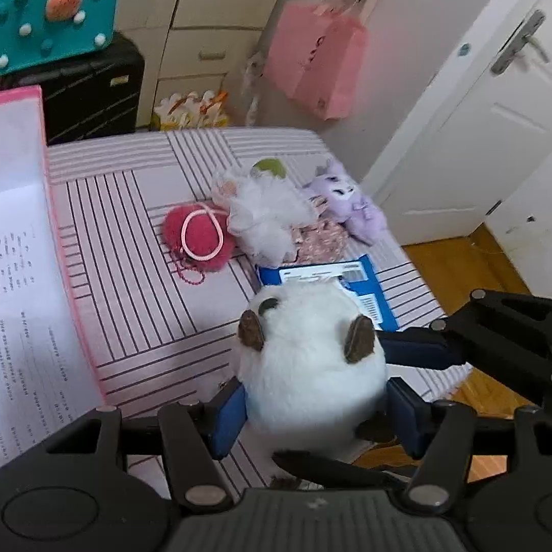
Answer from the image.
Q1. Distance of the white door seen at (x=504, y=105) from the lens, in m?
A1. approximately 0.880 metres

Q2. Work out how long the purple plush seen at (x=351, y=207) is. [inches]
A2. approximately 3.8 inches

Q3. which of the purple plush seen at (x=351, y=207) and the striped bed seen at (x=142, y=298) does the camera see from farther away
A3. the purple plush

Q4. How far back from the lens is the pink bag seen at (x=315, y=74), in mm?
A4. approximately 843 millimetres

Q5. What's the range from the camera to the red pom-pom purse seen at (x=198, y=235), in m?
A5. approximately 0.296 metres

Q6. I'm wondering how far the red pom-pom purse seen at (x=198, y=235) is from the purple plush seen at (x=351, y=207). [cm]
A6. approximately 17.2 centimetres

